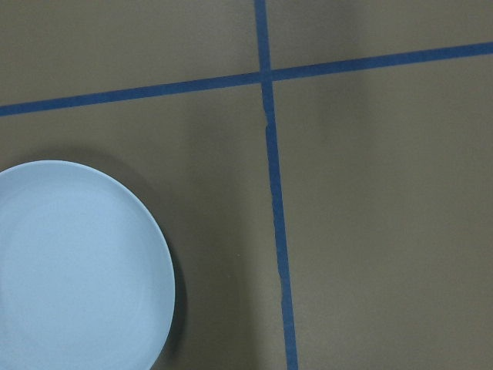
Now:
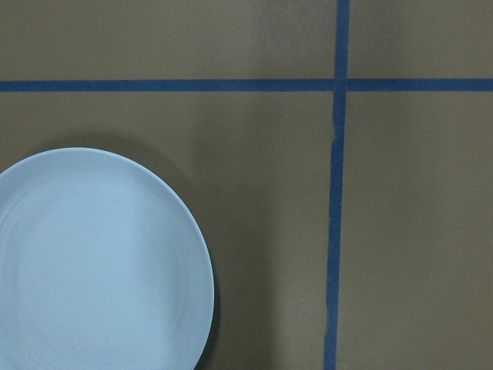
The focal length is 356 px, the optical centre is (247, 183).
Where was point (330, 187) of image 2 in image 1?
[269, 168]
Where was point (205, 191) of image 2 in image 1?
[159, 186]
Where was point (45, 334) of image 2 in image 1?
[31, 334]
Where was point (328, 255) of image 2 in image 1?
[275, 229]
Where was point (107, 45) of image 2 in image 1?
[56, 67]
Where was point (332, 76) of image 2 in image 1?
[258, 69]
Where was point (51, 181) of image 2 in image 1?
[20, 194]
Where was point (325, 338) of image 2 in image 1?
[282, 303]
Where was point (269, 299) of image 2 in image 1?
[228, 275]
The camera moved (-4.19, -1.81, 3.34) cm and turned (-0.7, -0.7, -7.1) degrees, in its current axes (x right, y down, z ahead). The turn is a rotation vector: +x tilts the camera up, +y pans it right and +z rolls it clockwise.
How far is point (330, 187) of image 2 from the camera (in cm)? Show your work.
Same point in image 1: (269, 168)
Lens distortion: small
With the camera's turn undone = (269, 168) rotated by (0.7, 0.7, 7.1) degrees = (275, 167)
Shift in x = 275 - 330 = -55 px
Pixels from centre = 275 - 247 = 28 px
Depth = (focal length * move right - pixels from centre * move ahead) / shift = (356 * (-4.19) - 28 * 3.34) / (-55) = (-1491.64 - 93.52) / (-55) = -1585.16 / (-55) = 28.8 cm
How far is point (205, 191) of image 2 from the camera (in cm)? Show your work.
Same point in image 1: (159, 186)
Lens distortion: small
With the camera's turn undone = (159, 186) rotated by (0.7, 0.7, 7.1) degrees = (164, 171)
Shift in x = 164 - 205 = -41 px
Pixels from centre = 164 - 247 = -83 px
Depth = (focal length * move right - pixels from centre * move ahead) / shift = (356 * (-4.19) - (-83) * 3.34) / (-41) = (-1491.64 - (-277.22)) / (-41) = -1214.42 / (-41) = 29.6 cm
